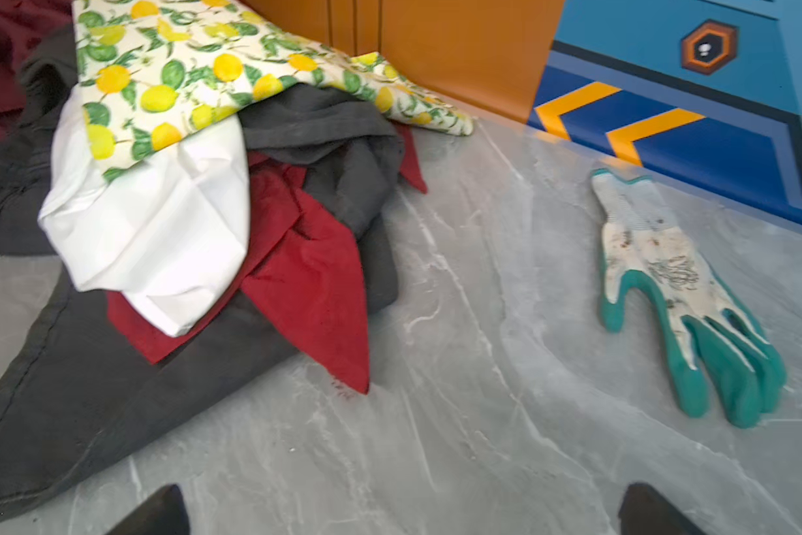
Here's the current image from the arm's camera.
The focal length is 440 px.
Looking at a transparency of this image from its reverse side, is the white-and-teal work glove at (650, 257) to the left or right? left
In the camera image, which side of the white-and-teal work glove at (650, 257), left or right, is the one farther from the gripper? right
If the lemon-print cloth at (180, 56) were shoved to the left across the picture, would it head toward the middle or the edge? the edge
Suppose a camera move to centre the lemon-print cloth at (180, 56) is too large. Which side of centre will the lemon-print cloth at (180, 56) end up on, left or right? right
